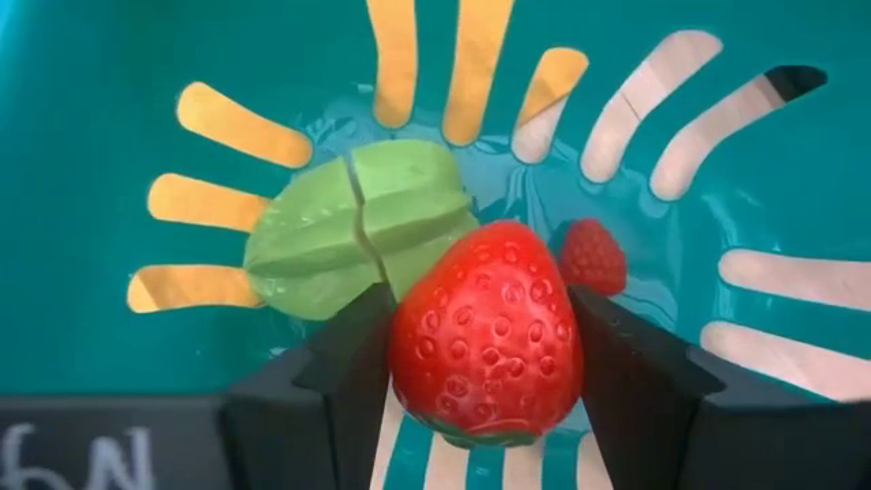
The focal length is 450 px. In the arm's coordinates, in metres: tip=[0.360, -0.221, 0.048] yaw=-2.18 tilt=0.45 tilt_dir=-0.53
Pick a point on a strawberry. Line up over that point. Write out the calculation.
Strawberry: at (489, 335)
Spot straight below the gripper: (475, 320)
Error right in the picture ≈ 0.001 m
Error up in the picture ≈ -0.002 m
Picture right, in the arm's axes = (cos(yaw), sin(yaw)) = (cos(-2.18), sin(-2.18)) = (-0.572, -0.820)
Picture up, in the arm's axes = (-sin(yaw), cos(yaw)) = (0.820, -0.572)
Move = error right × picture right + error up × picture up = 0.001 × (-0.572, -0.820) + (-0.002) × (0.820, -0.572) = (-0.002, 0.000) m
Goal = tip + move = (0.360, -0.221) + (-0.002, 0.000) = (0.358, -0.221) m
Distance to move = √((-0.002)² + 0.000²) = 0.002 m
Lined up already (within 0.02 m)? 0.002 < 0.02, so yes
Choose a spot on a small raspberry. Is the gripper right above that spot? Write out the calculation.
Small raspberry: at (588, 255)
Spot straight below the gripper: (475, 320)
Error right in the picture ≈ 0.042 m
Error up in the picture ≈ 0.018 m
Picture right, in the arm's axes = (cos(yaw), sin(yaw)) = (cos(-2.18), sin(-2.18)) = (-0.572, -0.820)
Picture up, in the arm's axes = (-sin(yaw), cos(yaw)) = (0.820, -0.572)
Move = error right × picture right + error up × picture up = 0.042 × (-0.572, -0.820) + 0.018 × (0.820, -0.572) = (-0.009, -0.045) m
Goal = tip + move = (0.360, -0.221) + (-0.009, -0.045) = (0.351, -0.266) m
Distance to move = √((-0.009)² + (-0.045)²) = 0.046 m
Lined up (within 0.02 m)? 0.046 ≥ 0.02, so no
